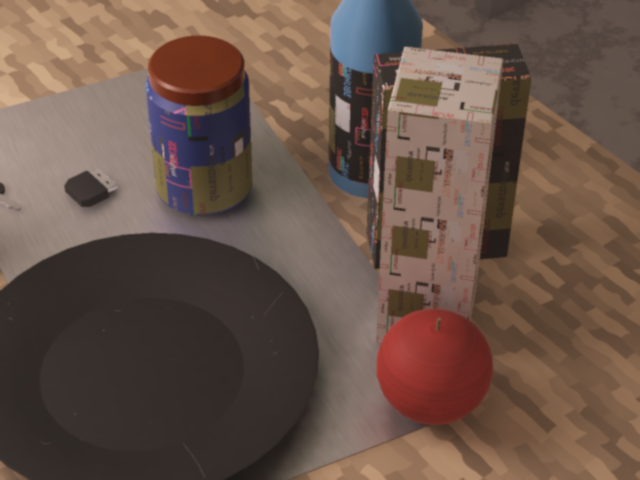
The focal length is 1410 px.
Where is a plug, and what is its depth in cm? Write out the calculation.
Location: (89, 187)
Opposite edges: (71, 196), (109, 178)
Size in pixels = √((109 − 71)² + (196 − 178)²) = 42 px
Actual size ≈ 3.5 cm
Depth = focal length × actual size ÷ size in pixels = 1410 × 3.5 ÷ 42 = 117.5 cm
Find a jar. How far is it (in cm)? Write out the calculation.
Location: (200, 124)
Opposite edges: (196, 35), (202, 214)
Size in pixels = √((202 − 196)² + (214 − 35)²) = 179 px
Actual size ≈ 13.7 cm
Depth = focal length × actual size ÷ size in pixels = 1410 × 13.7 ÷ 179 = 107.9 cm
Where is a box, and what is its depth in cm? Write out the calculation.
Location: (436, 182)
Opposite edges: (384, 193), (485, 205)
Size in pixels = √((485 − 384)² + (205 − 193)²) = 102 px
Actual size ≈ 6.5 cm
Depth = focal length × actual size ÷ size in pixels = 1410 × 6.5 ÷ 102 = 89.9 cm
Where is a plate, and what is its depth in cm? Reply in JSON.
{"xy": [150, 361], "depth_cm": 98.4}
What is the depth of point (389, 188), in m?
0.901
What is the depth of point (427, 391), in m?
0.904
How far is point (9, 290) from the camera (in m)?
1.011
